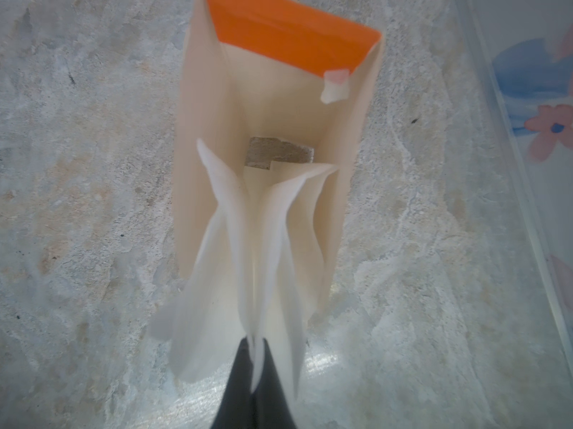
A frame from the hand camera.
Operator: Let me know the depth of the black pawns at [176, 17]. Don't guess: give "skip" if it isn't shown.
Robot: skip
Operator: Tell me the distance from the camera to the orange filter box at [285, 40]. Don't guess: give "skip" if it isn't shown.
Robot: Approximately 75 millimeters
Operator: How much distance separates the camera from the surface at [419, 202]?
Robot: Approximately 213 millimeters
Operator: Could you estimate how far the surface at [21, 201] is from the camera?
Robot: Approximately 175 millimeters
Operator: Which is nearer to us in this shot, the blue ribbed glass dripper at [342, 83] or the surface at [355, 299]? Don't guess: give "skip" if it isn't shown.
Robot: skip
